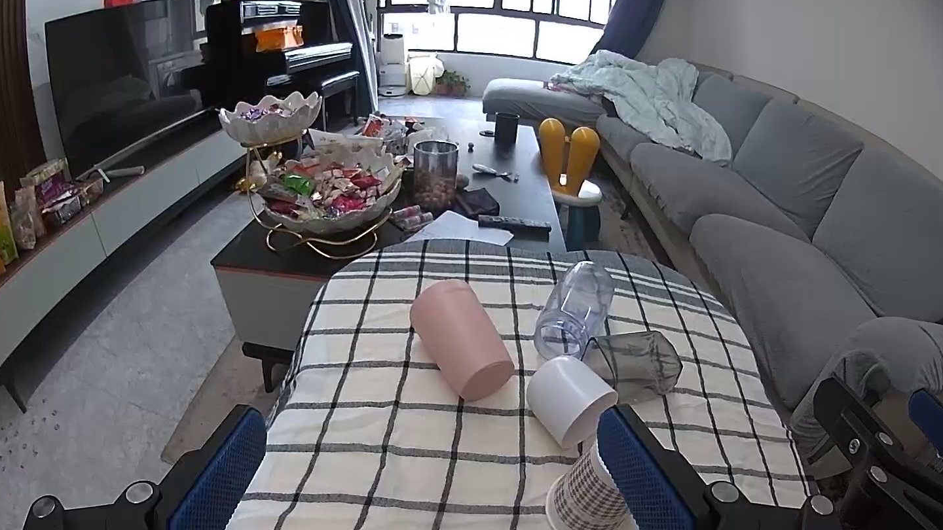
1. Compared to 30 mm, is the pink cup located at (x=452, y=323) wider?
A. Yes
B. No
A.
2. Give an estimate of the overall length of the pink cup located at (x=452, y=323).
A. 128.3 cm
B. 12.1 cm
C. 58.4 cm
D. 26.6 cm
B.
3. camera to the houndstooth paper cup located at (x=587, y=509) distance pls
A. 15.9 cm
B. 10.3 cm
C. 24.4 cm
C.
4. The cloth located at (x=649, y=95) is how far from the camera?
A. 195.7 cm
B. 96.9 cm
A.
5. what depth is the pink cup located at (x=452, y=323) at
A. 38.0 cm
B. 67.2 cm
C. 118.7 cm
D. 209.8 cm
A.
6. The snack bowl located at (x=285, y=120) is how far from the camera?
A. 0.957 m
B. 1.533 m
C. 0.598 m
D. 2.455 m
C.
